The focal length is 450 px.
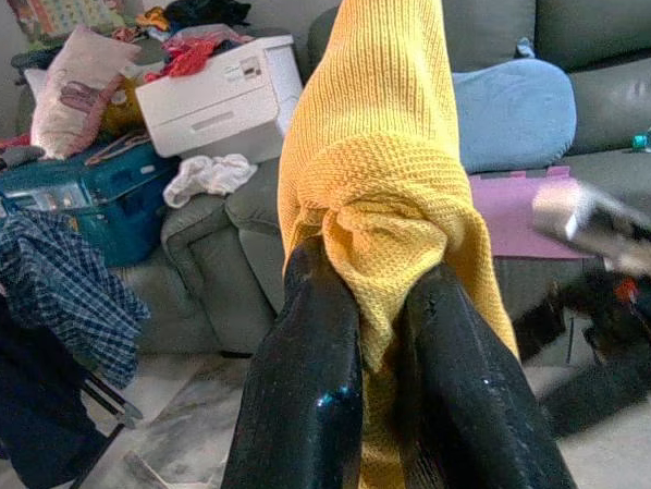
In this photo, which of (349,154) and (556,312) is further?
(556,312)

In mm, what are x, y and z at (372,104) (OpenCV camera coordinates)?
(11, -32, 98)

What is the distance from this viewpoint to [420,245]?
77 mm

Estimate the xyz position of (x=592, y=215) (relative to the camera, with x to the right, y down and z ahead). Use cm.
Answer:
(13.1, -1.4, 20.9)

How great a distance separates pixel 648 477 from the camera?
81.5 cm

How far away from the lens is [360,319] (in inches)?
2.80

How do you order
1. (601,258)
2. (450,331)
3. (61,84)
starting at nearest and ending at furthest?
(450,331) < (601,258) < (61,84)

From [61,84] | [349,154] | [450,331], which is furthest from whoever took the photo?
[61,84]

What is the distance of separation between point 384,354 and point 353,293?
1.1cm

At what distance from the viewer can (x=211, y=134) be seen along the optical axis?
1.122m

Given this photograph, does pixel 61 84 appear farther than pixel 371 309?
Yes

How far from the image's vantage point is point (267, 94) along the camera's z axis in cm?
105.7

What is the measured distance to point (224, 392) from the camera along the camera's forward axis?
49.78 inches

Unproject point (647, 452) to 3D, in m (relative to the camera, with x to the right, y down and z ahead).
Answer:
(0.635, 0.410, 0.847)

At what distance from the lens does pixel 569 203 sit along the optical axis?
0.213m

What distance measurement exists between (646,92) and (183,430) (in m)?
1.449

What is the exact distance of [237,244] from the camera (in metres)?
1.098

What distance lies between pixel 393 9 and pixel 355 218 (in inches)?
2.60

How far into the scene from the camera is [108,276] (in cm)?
82.6

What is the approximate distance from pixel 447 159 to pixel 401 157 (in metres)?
0.012

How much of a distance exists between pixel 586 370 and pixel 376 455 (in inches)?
7.17

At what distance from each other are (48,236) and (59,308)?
0.422ft

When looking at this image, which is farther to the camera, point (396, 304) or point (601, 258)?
point (601, 258)
